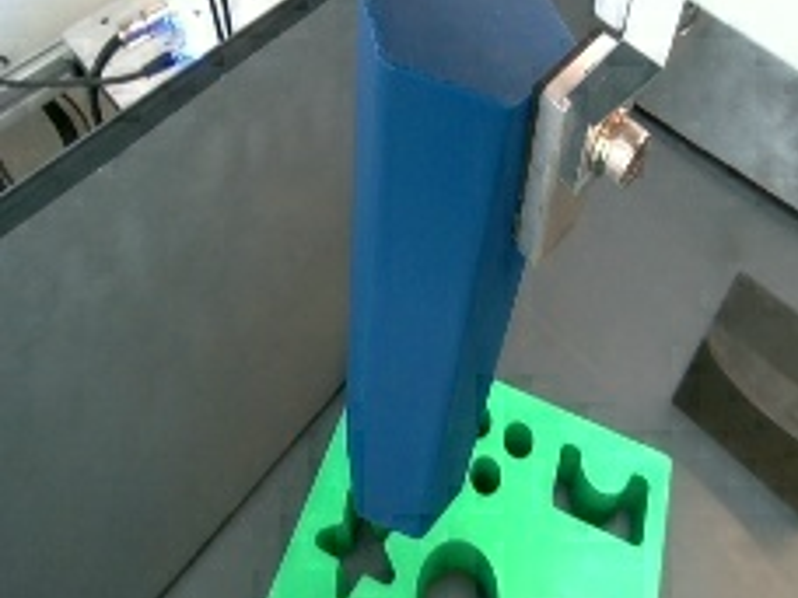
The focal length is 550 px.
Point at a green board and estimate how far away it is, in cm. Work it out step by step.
Pixel: (558, 522)
Edges: (292, 547), (663, 547)
Apparent span = 663 − 292 = 371 px
Actual span ≈ 24.4 cm
Distance = focal length × actual span ÷ apparent span = 550 × 24.4 ÷ 371 = 36.2 cm
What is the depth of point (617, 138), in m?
0.11
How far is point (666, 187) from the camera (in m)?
0.58
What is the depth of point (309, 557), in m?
0.36
